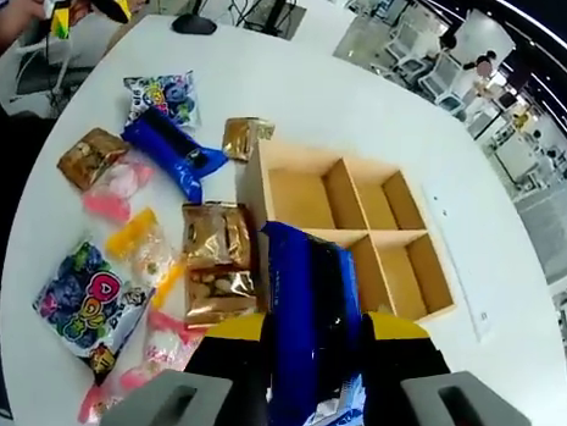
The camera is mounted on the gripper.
<question>how far apart pixel column 479, row 39 and pixel column 416, row 40
(A) 227.0 in
(B) 107.3 in</question>
<answer>B</answer>
<question>the depth at the blue cookie packet near column 307, row 327?
(A) 6.5 in
(B) 3.6 in
(C) 2.0 in</question>
<answer>B</answer>
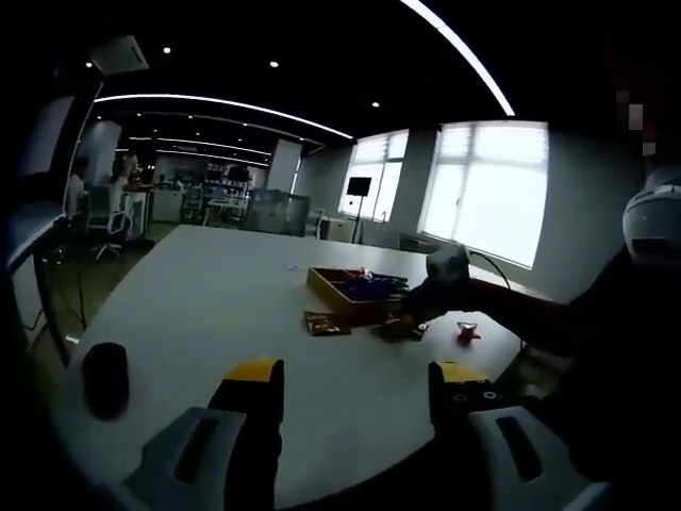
<question>how far apart the packets near column 325, row 323 and the box near column 345, row 284
(A) 4.9 in
(B) 2.5 in</question>
<answer>A</answer>
<question>the depth at pixel column 374, row 164?
(A) 88.1 in
(B) 160.9 in
(C) 48.3 in</question>
<answer>B</answer>
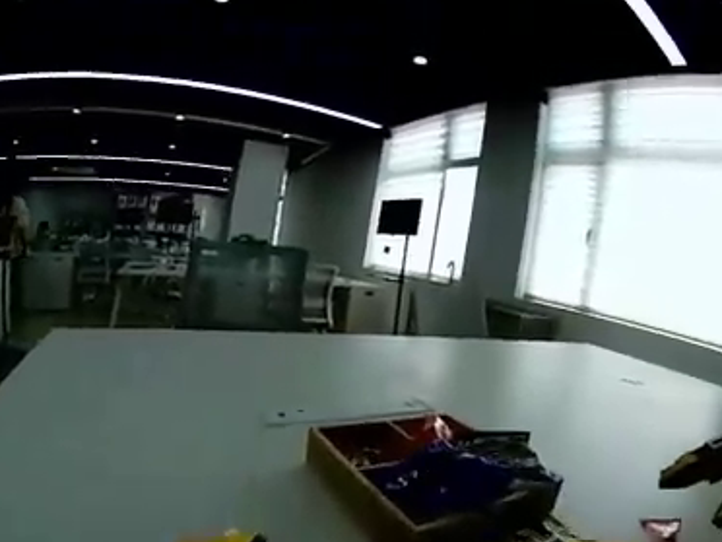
<question>how far apart pixel column 280, row 451 and the white table near column 127, row 443
(A) 7.5 in
(B) 15.1 in</question>
<answer>A</answer>
<question>the depth at pixel column 103, row 278?
(A) 175.5 in
(B) 259.5 in</question>
<answer>A</answer>
